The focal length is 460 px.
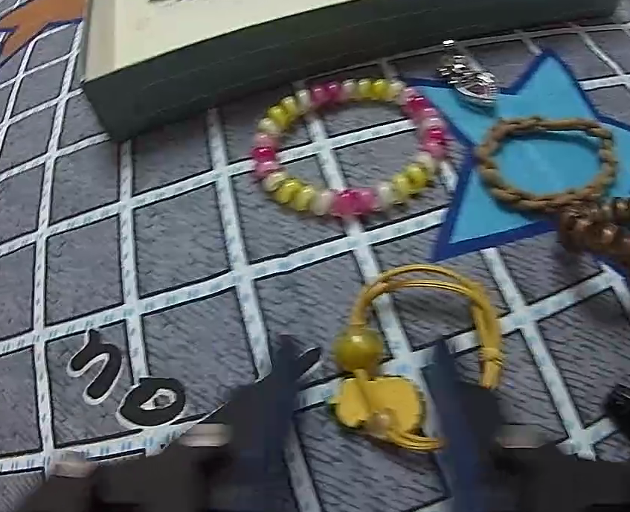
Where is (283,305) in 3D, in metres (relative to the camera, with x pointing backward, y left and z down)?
(-0.139, 0.010, 0.015)

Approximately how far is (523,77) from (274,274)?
0.142 m

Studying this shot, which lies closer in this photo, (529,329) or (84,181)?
(529,329)

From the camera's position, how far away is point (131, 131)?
0.583 ft

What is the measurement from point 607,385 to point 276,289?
0.108 m

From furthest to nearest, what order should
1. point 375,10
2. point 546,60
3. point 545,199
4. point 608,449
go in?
point 546,60, point 375,10, point 545,199, point 608,449

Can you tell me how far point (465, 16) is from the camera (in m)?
0.182

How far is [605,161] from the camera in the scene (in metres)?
0.151

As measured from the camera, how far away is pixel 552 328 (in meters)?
0.127

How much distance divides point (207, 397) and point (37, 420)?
6.4cm

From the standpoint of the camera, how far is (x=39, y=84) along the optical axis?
214mm

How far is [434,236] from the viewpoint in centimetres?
14.7

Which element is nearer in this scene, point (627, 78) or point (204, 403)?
point (204, 403)

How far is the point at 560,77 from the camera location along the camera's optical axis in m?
0.180

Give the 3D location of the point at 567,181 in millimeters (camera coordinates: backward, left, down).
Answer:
(-152, -94, -27)

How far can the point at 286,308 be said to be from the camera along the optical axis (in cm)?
13.9

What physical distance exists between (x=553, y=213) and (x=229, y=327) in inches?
4.53
